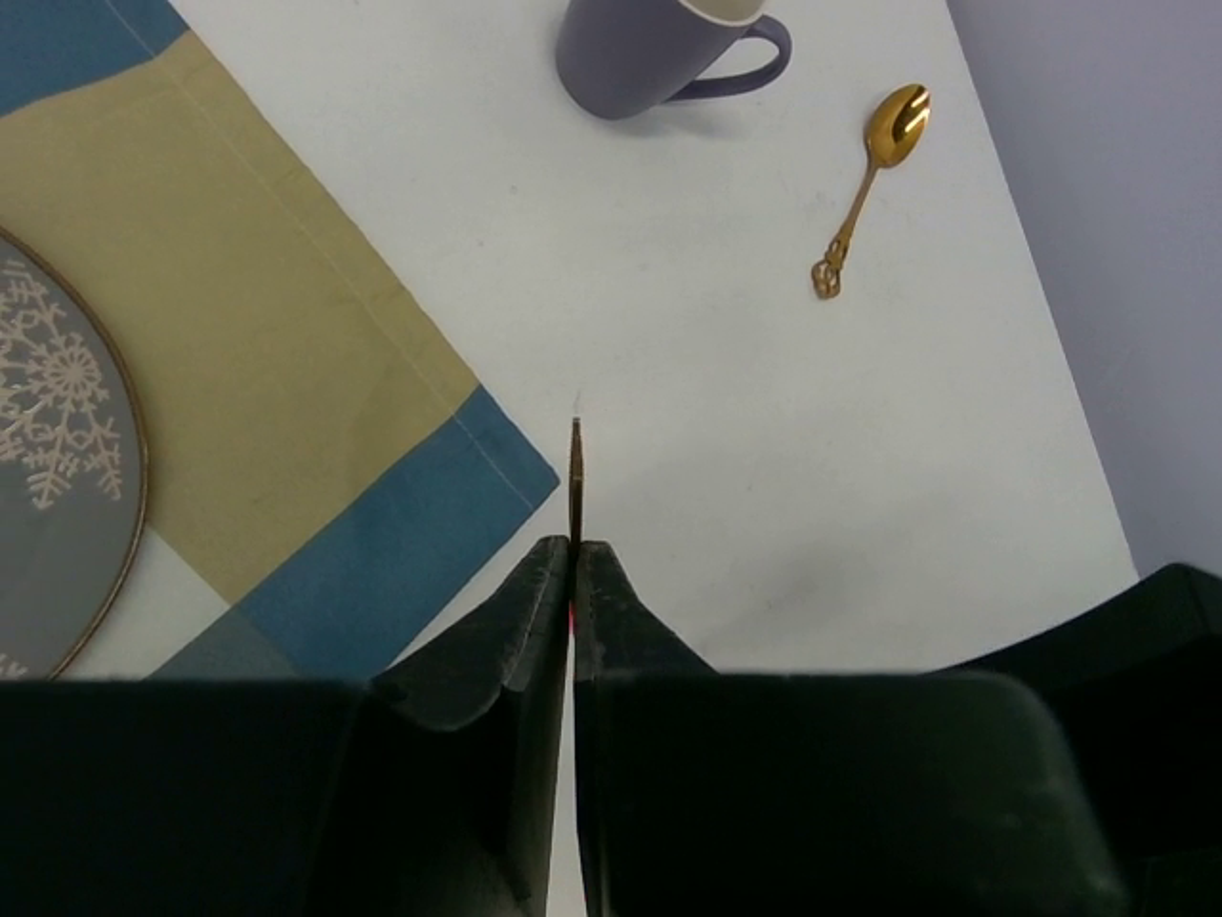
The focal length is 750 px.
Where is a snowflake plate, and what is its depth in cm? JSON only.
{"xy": [58, 459], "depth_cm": 26.4}
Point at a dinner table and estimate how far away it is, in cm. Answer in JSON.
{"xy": [764, 478], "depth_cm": 44.5}
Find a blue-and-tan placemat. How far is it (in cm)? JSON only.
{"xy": [249, 327], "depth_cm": 30.9}
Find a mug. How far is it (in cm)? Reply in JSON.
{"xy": [650, 48], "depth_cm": 36.4}
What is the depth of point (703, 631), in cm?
40.3
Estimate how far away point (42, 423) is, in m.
0.264
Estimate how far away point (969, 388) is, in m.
0.562
